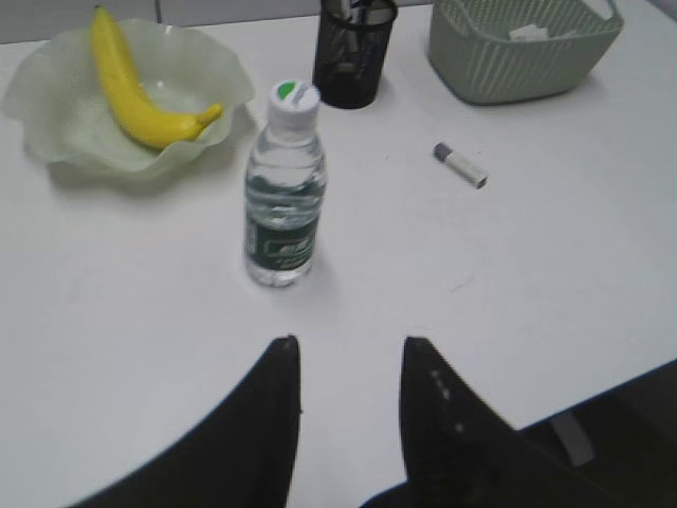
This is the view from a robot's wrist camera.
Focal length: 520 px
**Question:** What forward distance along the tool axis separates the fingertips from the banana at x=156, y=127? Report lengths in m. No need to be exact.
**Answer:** about 0.38 m

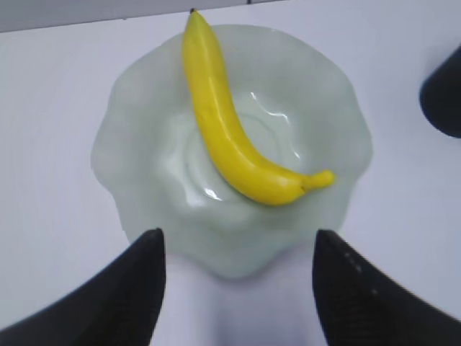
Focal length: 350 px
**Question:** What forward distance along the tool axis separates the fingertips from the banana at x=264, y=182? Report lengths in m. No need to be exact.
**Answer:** about 0.16 m

